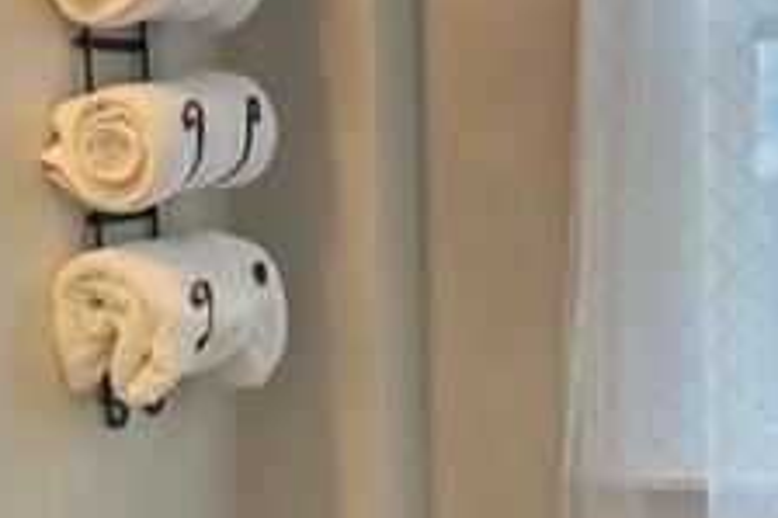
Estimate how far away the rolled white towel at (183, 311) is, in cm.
159.2
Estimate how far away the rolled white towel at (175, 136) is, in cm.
155.8
